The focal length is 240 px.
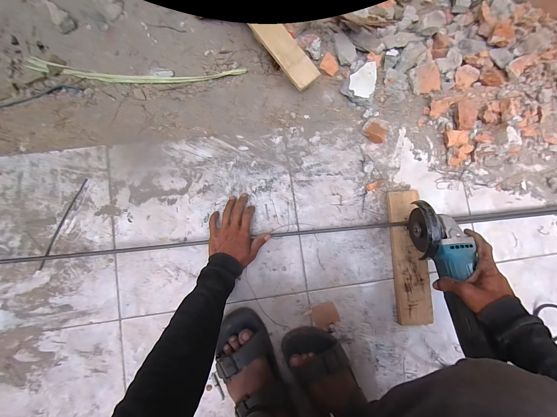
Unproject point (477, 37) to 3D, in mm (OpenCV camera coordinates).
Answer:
(498, -427, 597)

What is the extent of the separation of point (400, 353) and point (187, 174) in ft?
1.998

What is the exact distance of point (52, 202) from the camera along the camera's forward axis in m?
0.512

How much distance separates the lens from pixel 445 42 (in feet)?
1.946

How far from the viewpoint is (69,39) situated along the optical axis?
602 mm

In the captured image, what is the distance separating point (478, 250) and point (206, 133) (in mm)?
579

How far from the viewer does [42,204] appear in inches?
19.96

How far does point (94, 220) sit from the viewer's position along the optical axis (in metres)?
0.509

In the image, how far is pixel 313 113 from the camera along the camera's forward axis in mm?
558

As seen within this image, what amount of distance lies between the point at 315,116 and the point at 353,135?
99 millimetres

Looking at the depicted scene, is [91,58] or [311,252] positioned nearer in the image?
[311,252]

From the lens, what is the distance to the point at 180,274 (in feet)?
1.677

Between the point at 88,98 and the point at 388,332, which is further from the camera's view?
the point at 88,98

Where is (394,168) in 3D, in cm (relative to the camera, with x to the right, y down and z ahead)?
(27.0, -9.4, 55.2)

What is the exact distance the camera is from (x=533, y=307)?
530 mm

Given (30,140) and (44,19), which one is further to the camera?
(44,19)

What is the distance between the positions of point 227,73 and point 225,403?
763mm

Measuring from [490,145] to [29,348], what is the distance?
1.060 m

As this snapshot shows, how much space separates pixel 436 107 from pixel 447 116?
0.164ft

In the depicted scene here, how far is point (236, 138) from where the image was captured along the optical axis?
543mm

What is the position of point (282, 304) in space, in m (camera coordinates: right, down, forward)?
(0.008, 0.208, 0.514)
